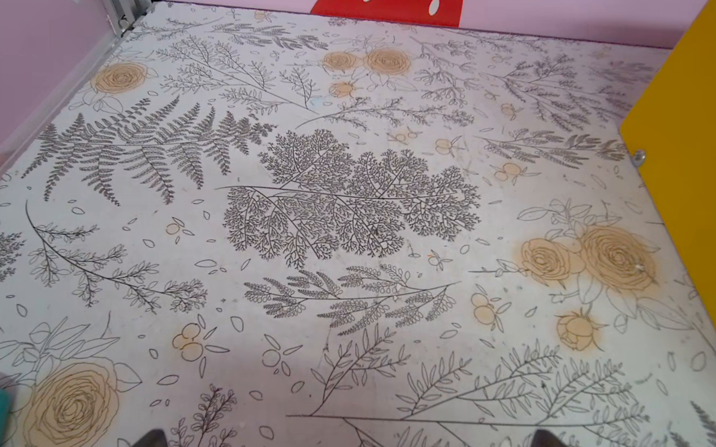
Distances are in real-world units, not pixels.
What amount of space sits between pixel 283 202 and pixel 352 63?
6.06 inches

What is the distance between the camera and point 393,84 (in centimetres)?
29.9

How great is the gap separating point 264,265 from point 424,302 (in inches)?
3.39

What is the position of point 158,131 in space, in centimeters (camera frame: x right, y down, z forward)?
(-14.0, -6.0, 25.4)

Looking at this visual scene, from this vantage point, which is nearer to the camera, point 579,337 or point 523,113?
point 579,337

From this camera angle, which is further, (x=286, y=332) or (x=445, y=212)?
(x=445, y=212)

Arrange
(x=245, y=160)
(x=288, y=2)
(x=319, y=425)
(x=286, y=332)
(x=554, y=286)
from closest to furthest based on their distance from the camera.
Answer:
(x=319, y=425), (x=286, y=332), (x=554, y=286), (x=245, y=160), (x=288, y=2)

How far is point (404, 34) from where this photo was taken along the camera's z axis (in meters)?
0.35

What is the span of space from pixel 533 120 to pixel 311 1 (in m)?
0.26

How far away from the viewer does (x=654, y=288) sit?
195mm

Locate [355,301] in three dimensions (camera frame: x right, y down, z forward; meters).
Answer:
(-0.002, 0.038, 0.184)

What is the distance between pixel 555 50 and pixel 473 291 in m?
0.26

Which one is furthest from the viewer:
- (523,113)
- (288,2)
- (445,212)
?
(288,2)

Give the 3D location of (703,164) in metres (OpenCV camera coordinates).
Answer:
(0.187, -0.030, 0.201)

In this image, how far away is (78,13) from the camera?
1.173 feet

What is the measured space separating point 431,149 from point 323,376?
16.0cm

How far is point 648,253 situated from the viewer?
20.9 cm

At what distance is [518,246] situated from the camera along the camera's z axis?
208 millimetres

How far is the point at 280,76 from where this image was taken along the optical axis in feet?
0.98

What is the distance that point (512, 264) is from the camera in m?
0.20

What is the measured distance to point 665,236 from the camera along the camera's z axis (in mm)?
217

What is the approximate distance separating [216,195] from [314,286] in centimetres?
8.6

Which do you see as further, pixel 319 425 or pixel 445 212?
pixel 445 212
